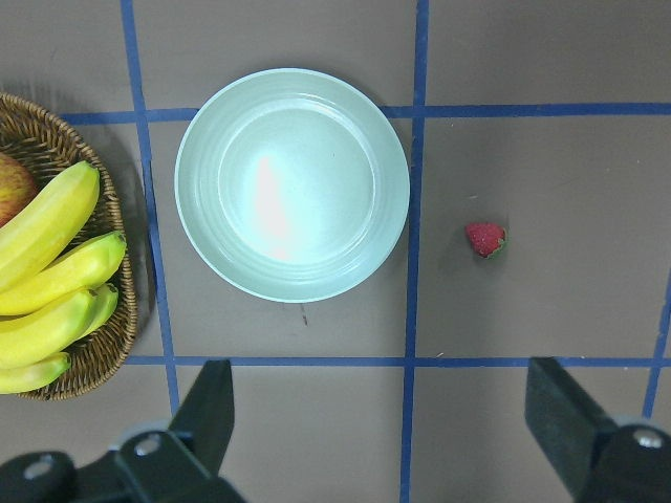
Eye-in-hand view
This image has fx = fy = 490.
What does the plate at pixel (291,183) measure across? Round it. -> 0.20 meters, roughly.
